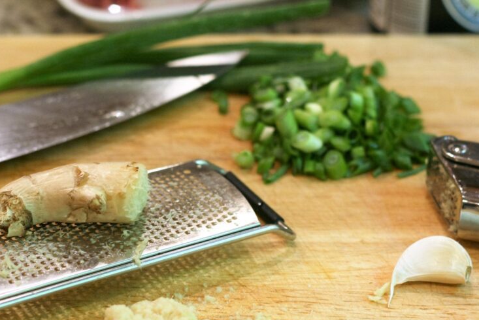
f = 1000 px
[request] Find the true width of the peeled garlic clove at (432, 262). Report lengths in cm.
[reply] 1.8 centimetres.
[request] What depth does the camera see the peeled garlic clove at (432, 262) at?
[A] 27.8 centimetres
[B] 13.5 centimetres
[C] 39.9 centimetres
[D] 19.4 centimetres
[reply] C
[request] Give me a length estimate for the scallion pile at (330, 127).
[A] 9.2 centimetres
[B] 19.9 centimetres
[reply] A
